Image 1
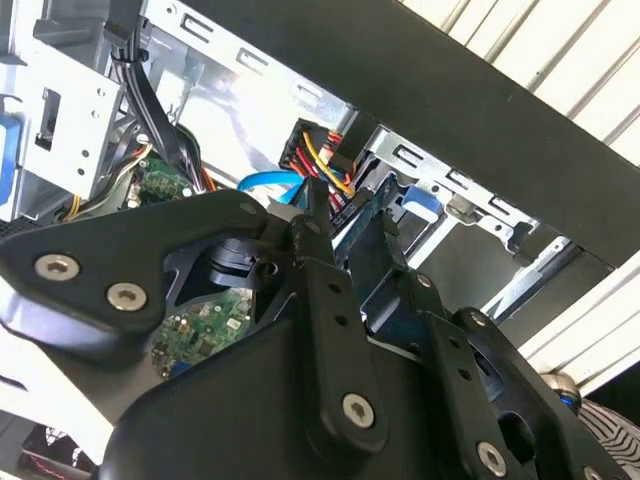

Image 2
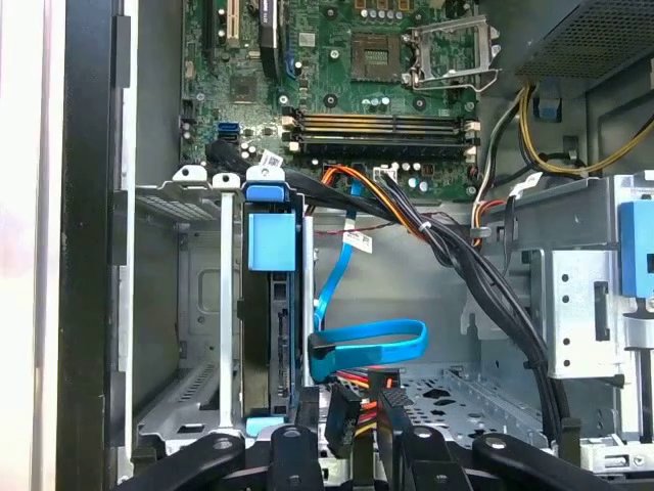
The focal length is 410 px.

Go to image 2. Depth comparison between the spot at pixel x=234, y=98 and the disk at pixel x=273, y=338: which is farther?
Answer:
The spot at pixel x=234, y=98.
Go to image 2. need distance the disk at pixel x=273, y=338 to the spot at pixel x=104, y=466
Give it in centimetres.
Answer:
About 8 centimeters.
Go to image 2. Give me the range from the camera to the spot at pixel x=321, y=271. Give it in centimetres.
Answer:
About 33 centimeters.
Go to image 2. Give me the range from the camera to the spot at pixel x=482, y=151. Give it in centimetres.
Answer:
About 35 centimeters.
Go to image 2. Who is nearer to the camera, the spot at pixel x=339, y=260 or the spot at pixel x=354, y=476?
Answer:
The spot at pixel x=354, y=476.
